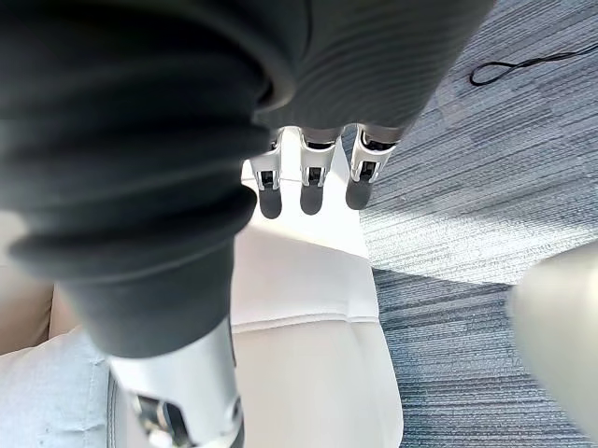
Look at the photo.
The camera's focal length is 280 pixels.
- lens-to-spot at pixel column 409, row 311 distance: 58 centimetres
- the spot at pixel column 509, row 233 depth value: 52 centimetres
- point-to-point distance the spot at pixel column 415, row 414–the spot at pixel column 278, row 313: 41 centimetres
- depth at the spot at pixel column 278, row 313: 31 centimetres
